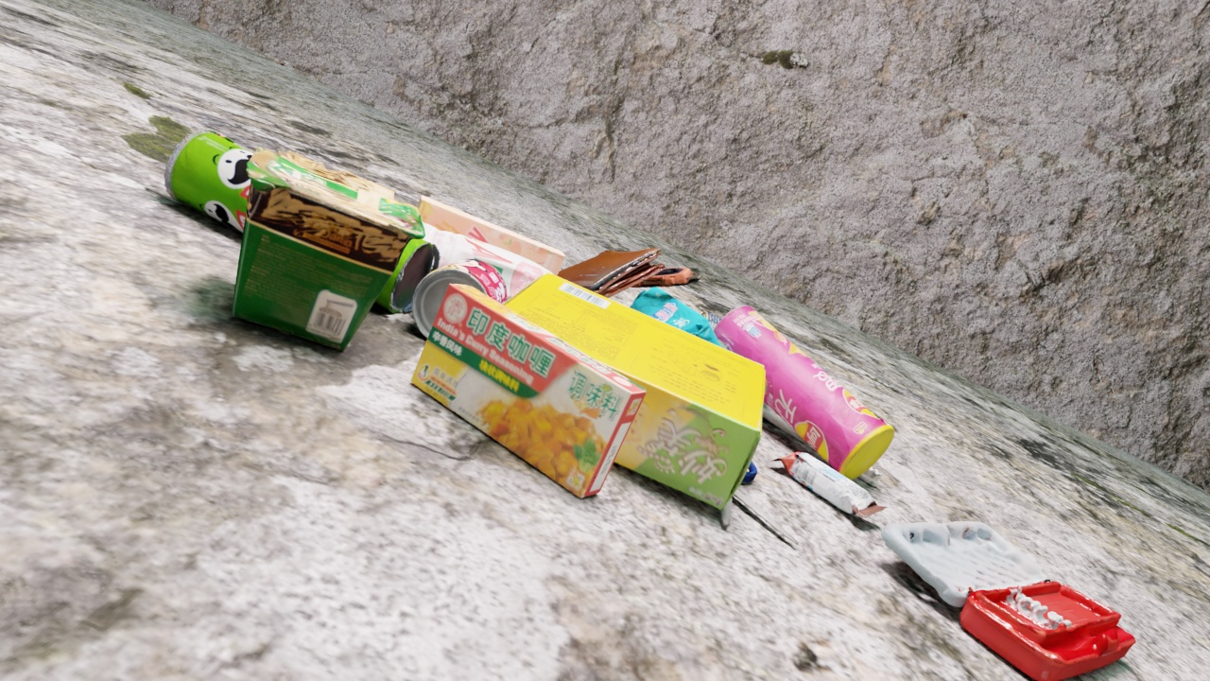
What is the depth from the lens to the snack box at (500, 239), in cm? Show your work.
Opposite edges: (418, 207), (563, 264)
Physical size across the view ≈ 15.9 cm
Apparent size = sqrt((563 - 418)^2 + (264 - 207)^2) = 156 px
Focal length ≈ 870 px
Depth = focal length * physical size / apparent size = 870 * 15.9 / 156 = 88.7 cm
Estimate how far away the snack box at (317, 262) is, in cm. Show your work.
Opposite edges: (250, 179), (424, 236)
Physical size across the view ≈ 12.8 cm
Apparent size = sqrt((424 - 250)^2 + (236 - 179)^2) = 183 px
Depth = focal length * physical size / apparent size = 870 * 12.8 / 183 = 60.9 cm
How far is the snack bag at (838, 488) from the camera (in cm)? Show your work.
Opposite edges: (786, 456), (874, 513)
Physical size across the view ≈ 9.4 cm
Apparent size = sqrt((874 - 786)^2 + (513 - 456)^2) = 105 px
Depth = focal length * physical size / apparent size = 870 * 9.4 / 105 = 77.9 cm
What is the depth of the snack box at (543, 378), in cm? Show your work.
Opposite edges: (429, 333), (620, 447)
Physical size across the view ≈ 14.7 cm
Apparent size = sqrt((620 - 429)^2 + (447 - 333)^2) = 222 px
Depth = focal length * physical size / apparent size = 870 * 14.7 / 222 = 57.6 cm
